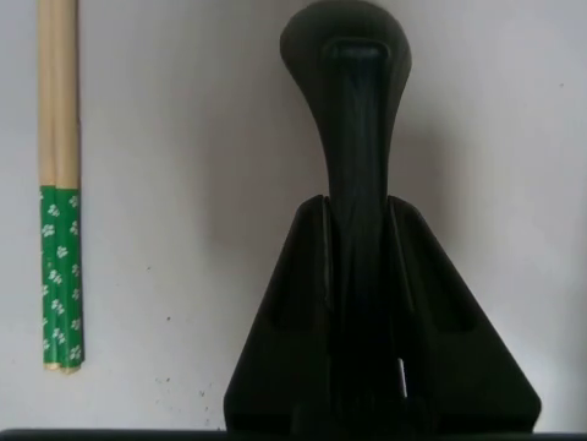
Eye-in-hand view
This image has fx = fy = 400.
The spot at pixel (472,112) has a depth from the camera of 0.158 m.
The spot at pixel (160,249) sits 0.181 m from the camera.
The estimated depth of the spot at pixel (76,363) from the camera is 0.176 m.
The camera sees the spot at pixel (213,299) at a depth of 0.180 m.
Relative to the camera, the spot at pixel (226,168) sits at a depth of 0.173 m.
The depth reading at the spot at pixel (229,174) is 0.173 m.
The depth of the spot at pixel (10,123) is 0.179 m.
